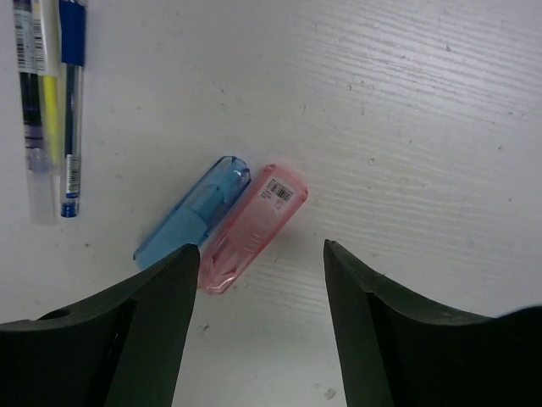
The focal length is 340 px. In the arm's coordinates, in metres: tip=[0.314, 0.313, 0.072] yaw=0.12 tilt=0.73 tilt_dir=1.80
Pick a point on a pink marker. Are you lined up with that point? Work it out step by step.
Pink marker: at (277, 194)
Where the gripper would land if it went straight down: (268, 233)
Offset right in the picture ≈ 0.005 m
Offset up in the picture ≈ 0.022 m
Picture right, in the arm's axes = (cos(yaw), sin(yaw)) = (cos(0.12), sin(0.12)) = (0.993, 0.120)
Picture up, in the arm's axes = (-sin(yaw), cos(yaw)) = (-0.120, 0.993)
Move = offset right · picture right + offset up · picture up = 0.005 · (0.993, 0.120) + 0.022 · (-0.120, 0.993) = (0.002, 0.022) m
Goal = tip + move = (0.314, 0.313) + (0.002, 0.022) = (0.316, 0.335) m
Length of the move = √(0.002² + 0.022²) = 0.022 m
Lined up (within 0.02 m)? 0.022 ≥ 0.02, so no
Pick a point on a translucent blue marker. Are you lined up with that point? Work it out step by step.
Translucent blue marker: at (200, 211)
Where the gripper would land if it went straight down: (268, 233)
Offset right in the picture ≈ -0.036 m
Offset up in the picture ≈ 0.012 m
Picture right, in the arm's axes = (cos(yaw), sin(yaw)) = (cos(0.12), sin(0.12)) = (0.993, 0.120)
Picture up, in the arm's axes = (-sin(yaw), cos(yaw)) = (-0.120, 0.993)
Move = offset right · picture right + offset up · picture up = -0.036 · (0.993, 0.120) + 0.012 · (-0.120, 0.993) = (-0.037, 0.008) m
Goal = tip + move = (0.314, 0.313) + (-0.037, 0.008) = (0.277, 0.321) m
Length of the move = √((-0.037)² + 0.008²) = 0.038 m
Lined up (within 0.02 m)? 0.038 ≥ 0.02, so no
